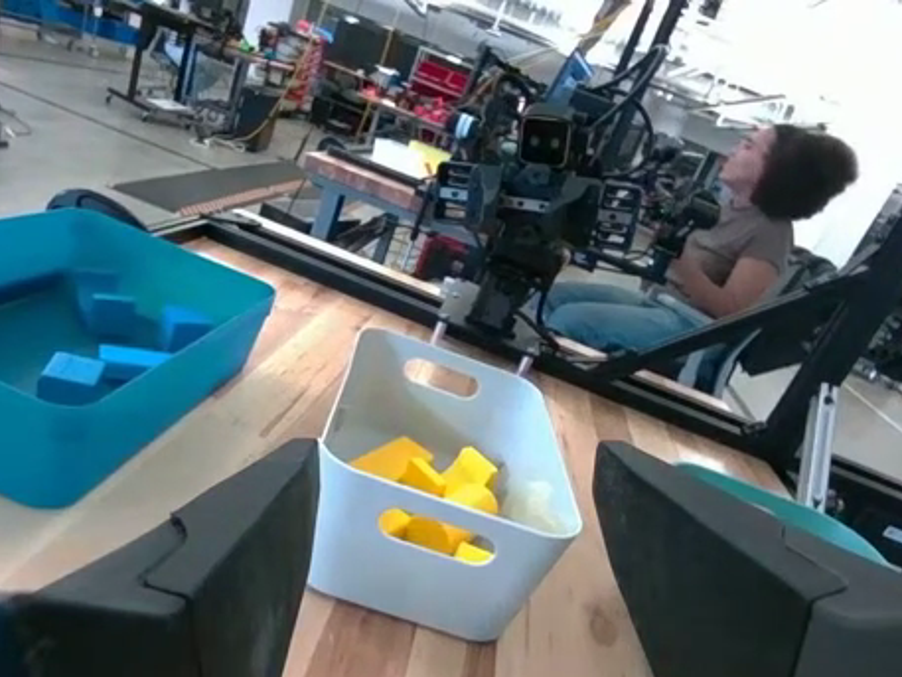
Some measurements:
Moving straight along its axis, the tool tip reaches the level of the blue block @ column 72, row 376 after 24 centimetres.
Before approaching the white bin @ column 381, row 573, the arm must first move 3 centimetres to the left and 15 centimetres down.
Along the camera's viewing axis, the yellow cube @ column 395, row 454 is 44 centimetres out.
To bring the tool in line with the blue block @ column 72, row 376, nudge it left.
